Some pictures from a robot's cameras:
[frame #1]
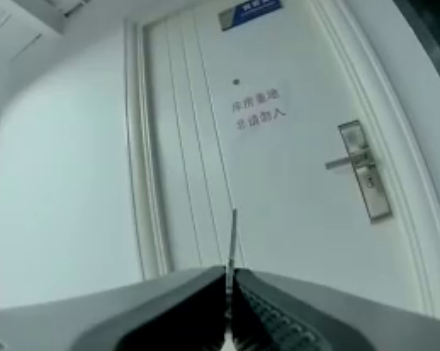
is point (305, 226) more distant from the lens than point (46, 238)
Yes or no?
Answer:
No.
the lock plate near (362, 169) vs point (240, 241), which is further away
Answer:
Point (240, 241).
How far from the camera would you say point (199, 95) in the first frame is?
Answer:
Approx. 1.054 m.
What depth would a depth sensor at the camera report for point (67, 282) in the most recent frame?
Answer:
Approx. 1.185 m.
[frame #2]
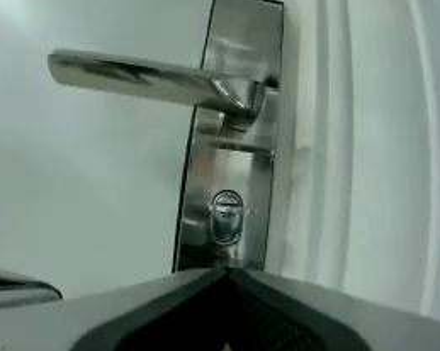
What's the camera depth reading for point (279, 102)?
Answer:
Approx. 0.202 m.
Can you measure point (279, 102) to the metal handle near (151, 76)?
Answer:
Approx. 0.109 m.
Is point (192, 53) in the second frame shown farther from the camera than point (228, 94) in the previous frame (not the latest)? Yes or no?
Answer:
No.
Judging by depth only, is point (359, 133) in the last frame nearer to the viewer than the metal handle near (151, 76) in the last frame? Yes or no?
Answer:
No.
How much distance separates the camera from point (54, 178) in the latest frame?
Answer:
Approx. 0.193 m.
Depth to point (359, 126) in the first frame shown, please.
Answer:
Approx. 0.784 m.
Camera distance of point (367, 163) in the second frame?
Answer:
Approx. 0.171 m.
